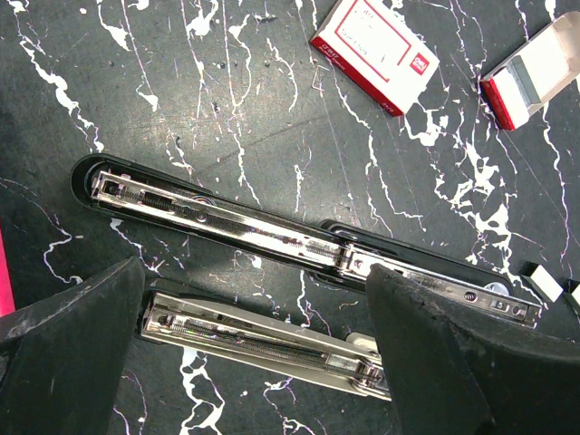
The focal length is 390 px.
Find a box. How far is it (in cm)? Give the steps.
Position in the image: (370, 44)
Opposite edges: (352, 78), (402, 22)
Apparent span = sqrt((402 - 352)^2 + (78 - 22)^2) = 75 px
Actual span ≈ 4.1 cm
Depth = focal length * actual span / apparent span = 390 * 4.1 / 75 = 21.3 cm
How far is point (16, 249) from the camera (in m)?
0.19
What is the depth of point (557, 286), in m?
0.28
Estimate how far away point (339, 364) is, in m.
0.23
